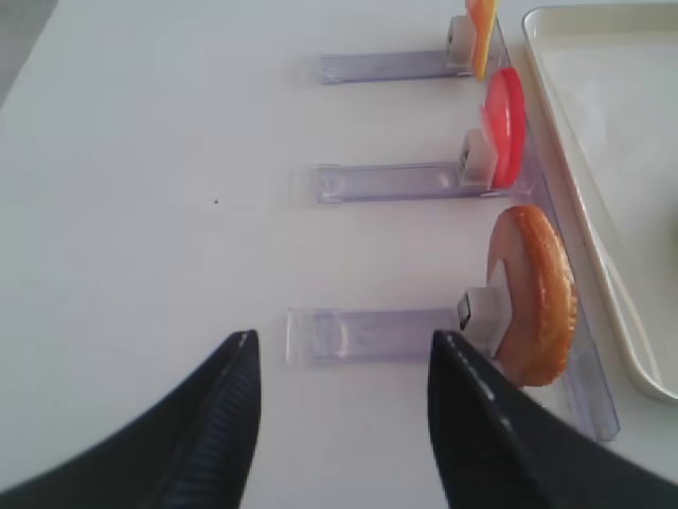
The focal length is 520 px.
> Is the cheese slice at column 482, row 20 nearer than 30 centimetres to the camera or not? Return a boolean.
false
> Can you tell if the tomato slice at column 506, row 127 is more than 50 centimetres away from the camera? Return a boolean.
false
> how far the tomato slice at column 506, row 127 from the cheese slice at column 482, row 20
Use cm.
12.2 centimetres
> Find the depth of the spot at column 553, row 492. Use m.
0.060 metres
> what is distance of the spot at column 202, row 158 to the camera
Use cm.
42.9 centimetres
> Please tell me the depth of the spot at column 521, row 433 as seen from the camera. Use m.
0.076 metres
